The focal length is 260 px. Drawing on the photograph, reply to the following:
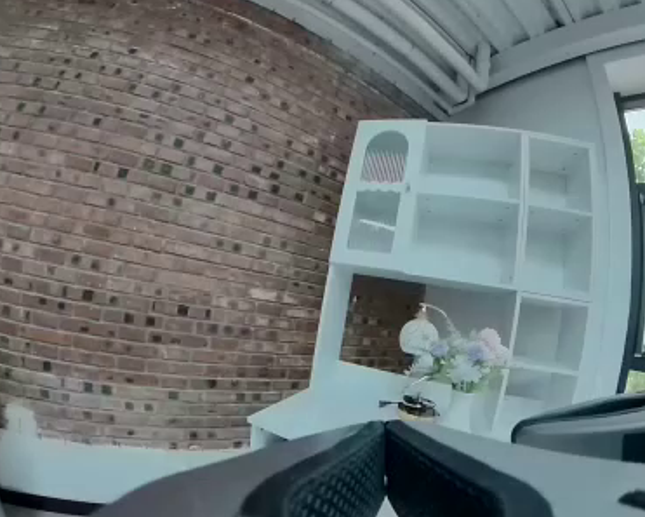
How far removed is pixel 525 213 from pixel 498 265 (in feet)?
0.934

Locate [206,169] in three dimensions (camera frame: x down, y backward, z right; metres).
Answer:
(-0.377, -1.104, -0.496)

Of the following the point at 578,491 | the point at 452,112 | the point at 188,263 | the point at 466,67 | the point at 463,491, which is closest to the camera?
the point at 578,491

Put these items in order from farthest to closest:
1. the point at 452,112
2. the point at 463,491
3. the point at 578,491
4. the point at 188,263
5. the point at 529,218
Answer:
the point at 452,112
the point at 188,263
the point at 529,218
the point at 463,491
the point at 578,491

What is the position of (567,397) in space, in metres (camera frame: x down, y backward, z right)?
(0.487, -0.599, 0.862)

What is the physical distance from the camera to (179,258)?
1.046m

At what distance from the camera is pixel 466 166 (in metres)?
1.130

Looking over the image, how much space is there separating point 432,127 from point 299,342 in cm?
114.1

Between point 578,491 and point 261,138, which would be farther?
point 261,138

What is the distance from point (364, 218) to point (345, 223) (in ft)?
0.260

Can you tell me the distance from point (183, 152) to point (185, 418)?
1110mm

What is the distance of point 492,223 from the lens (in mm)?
1022

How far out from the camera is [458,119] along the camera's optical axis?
1576 mm

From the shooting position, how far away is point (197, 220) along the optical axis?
108.2 centimetres

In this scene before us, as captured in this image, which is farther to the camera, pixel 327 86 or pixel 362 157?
pixel 327 86

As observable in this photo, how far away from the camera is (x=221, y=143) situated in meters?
1.133

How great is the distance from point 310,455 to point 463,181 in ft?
4.332

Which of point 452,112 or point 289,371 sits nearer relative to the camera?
point 289,371

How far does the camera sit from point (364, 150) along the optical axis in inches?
43.19

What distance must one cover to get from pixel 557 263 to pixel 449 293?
2.295 feet

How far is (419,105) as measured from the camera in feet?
5.560

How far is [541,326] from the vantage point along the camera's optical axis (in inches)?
33.24

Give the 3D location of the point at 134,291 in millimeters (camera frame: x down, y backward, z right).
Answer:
(109, -965, -742)
